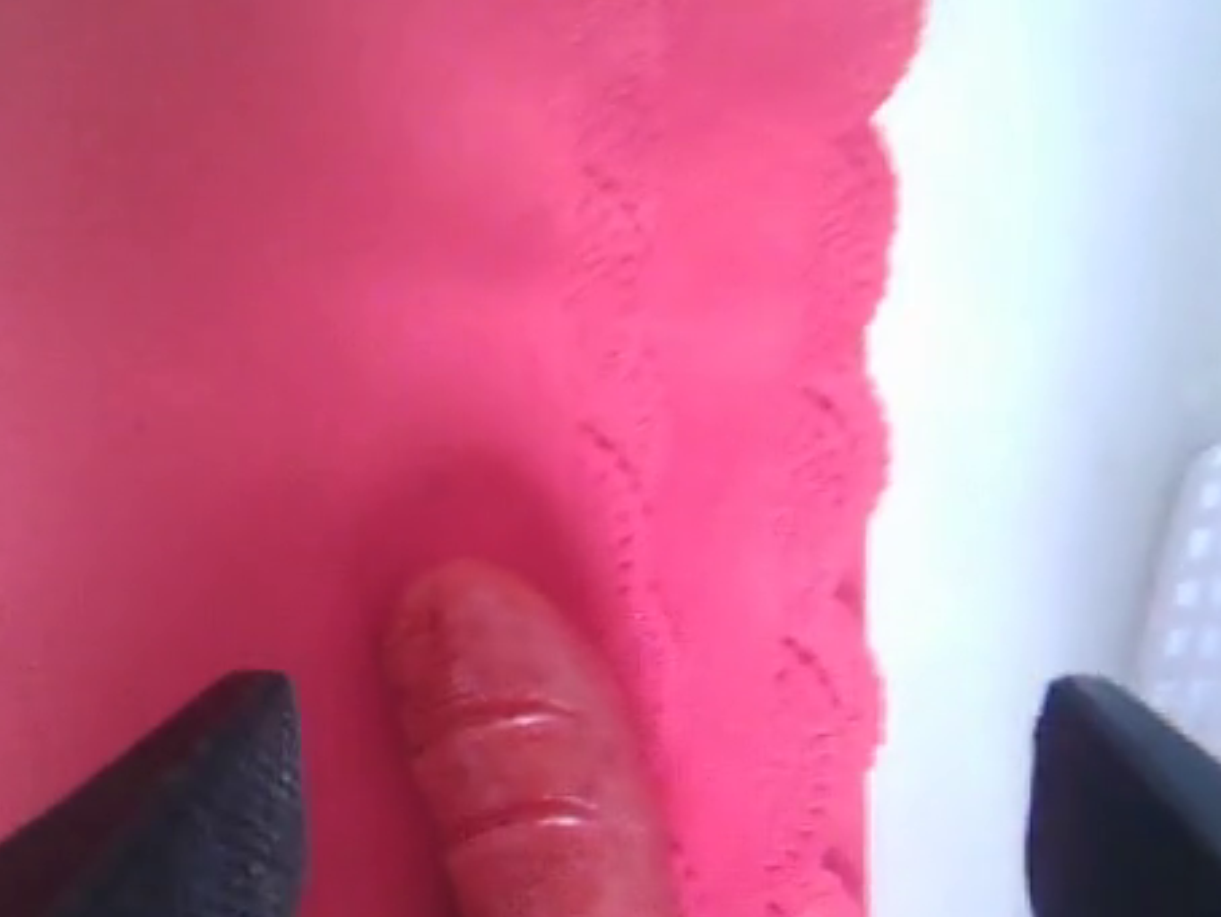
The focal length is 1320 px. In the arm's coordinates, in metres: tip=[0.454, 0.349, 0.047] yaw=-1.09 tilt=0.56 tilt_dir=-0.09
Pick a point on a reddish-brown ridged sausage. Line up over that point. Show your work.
Reddish-brown ridged sausage: at (517, 845)
Where the gripper would land: (540, 705)
Gap right in the image ≈ -0.003 m
Gap up in the image ≈ -0.016 m
Image right, in the arm's axes = (cos(yaw), sin(yaw)) = (cos(-1.09), sin(-1.09)) = (0.462, -0.887)
Image up, in the arm's axes = (-sin(yaw), cos(yaw)) = (0.887, 0.462)
Move = gap right × image right + gap up × image up = -0.003 × (0.462, -0.887) + (-0.016) × (0.887, 0.462) = (-0.016, -0.005) m
Target = tip + move = (0.454, 0.349) + (-0.016, -0.005) = (0.438, 0.344) m
Distance to move = √((-0.016)² + (-0.005)²) = 0.017 m
Already lined up (within 0.02 m)? 0.017 < 0.02, so yes
